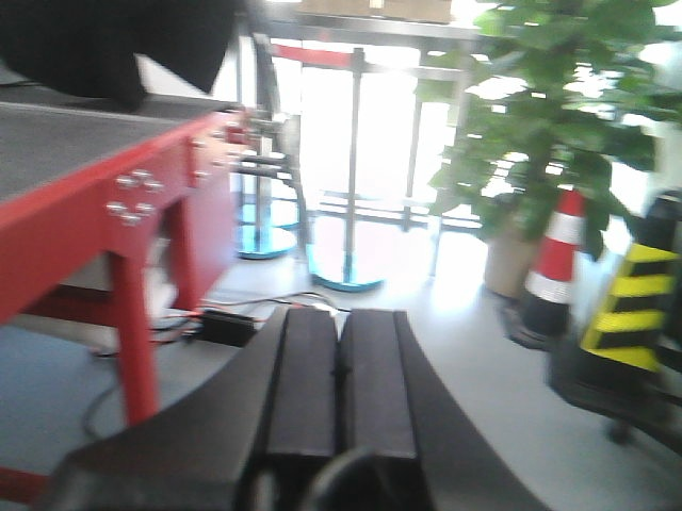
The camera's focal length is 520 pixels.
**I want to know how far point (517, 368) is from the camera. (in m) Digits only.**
1.510

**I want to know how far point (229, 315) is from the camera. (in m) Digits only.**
1.587

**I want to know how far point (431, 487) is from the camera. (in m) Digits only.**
0.067

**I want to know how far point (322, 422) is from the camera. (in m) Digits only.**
0.082

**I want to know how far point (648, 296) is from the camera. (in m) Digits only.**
1.405

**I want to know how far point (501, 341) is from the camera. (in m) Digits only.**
1.640

